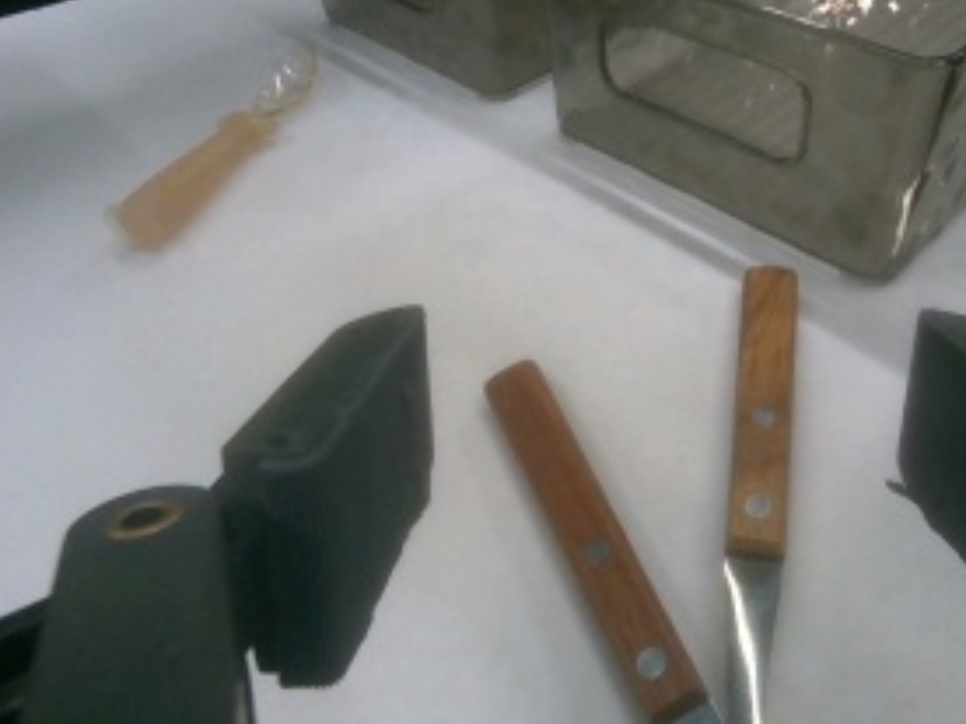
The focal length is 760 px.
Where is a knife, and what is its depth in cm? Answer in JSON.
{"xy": [645, 648], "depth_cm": 15.2}
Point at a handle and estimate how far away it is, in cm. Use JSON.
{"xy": [771, 285], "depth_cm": 22.7}
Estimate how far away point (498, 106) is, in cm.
33.5
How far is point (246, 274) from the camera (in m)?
0.262
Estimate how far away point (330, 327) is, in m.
0.241
